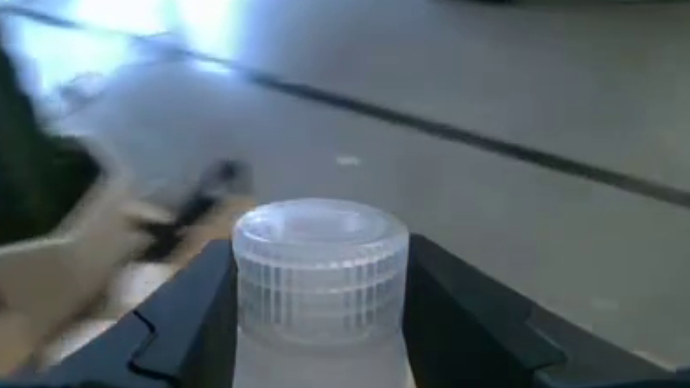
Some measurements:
Which way is the cap at pixel 318,277 from the fingertips, left or right, and how far? Answer in a sentence. Answer: Lining my fingers up with the cap at pixel 318,277 takes a sideways move of 2 millimetres left.
Looking at the wrist camera feed, what's the up/down separation between the white medicine bottle at pixel 318,346 and the gripper's pointing line? Answer in a sentence. Answer: In the end effector frame, the vertical misalignment between the approach axis and the white medicine bottle at pixel 318,346 is 5 millimetres down.
